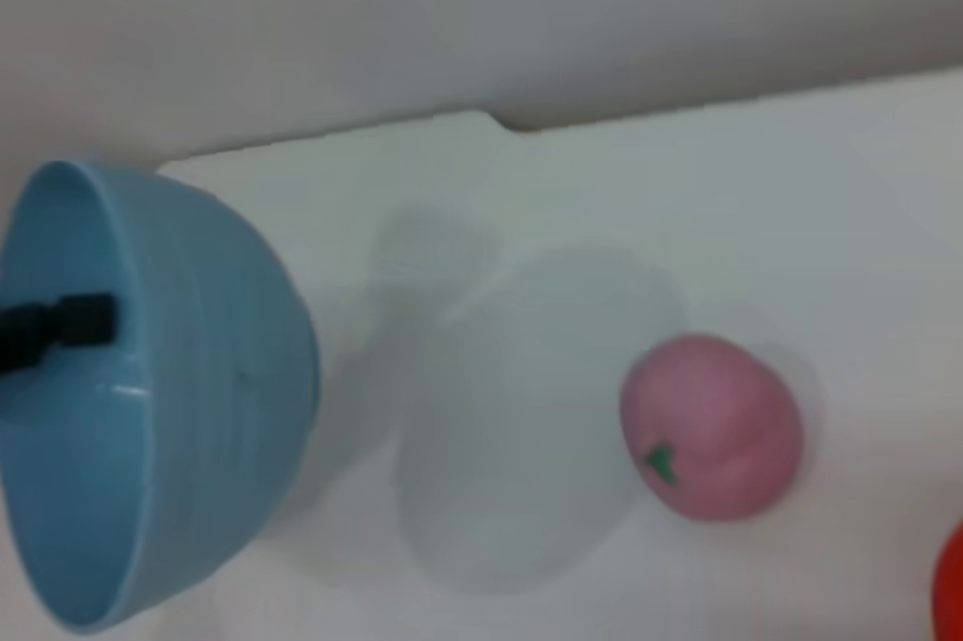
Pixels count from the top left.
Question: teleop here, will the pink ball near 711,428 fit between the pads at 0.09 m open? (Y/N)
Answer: Y

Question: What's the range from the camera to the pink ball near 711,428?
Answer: 13 in

